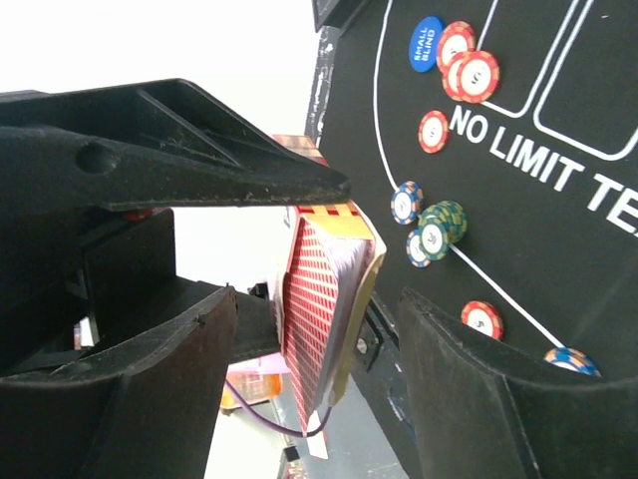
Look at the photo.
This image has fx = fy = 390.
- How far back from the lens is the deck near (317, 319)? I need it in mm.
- 118 mm
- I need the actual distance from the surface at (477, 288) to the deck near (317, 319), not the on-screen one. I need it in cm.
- 27.0 cm
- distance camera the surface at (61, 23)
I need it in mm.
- 511 mm
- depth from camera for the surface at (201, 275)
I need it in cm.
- 85.5 cm
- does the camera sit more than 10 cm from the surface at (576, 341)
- yes
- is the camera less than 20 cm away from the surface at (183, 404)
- yes
